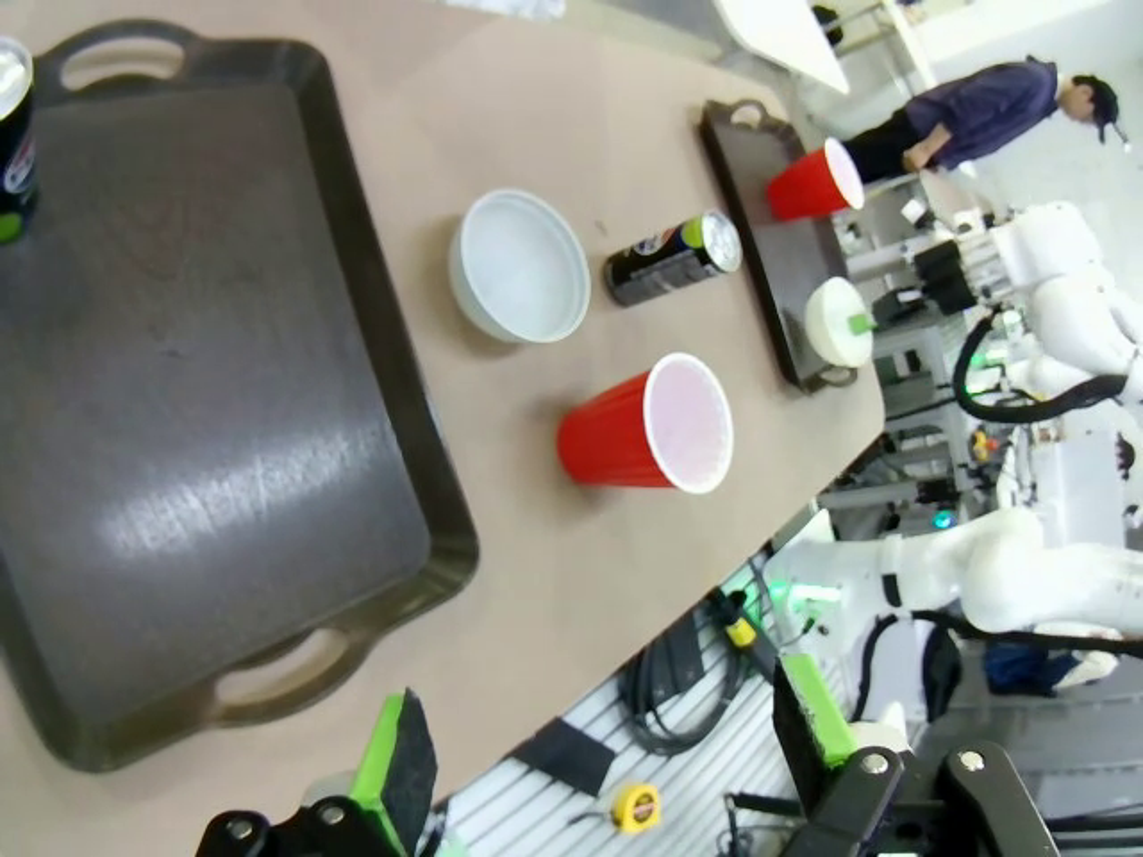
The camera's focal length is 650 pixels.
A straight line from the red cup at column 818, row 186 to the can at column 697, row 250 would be 39.2 cm long.
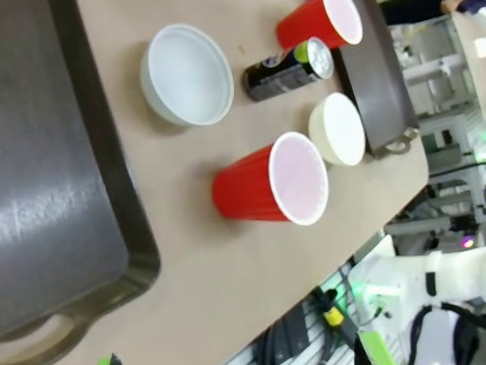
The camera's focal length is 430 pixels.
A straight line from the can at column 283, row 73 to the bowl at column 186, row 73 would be 11.9 cm long.
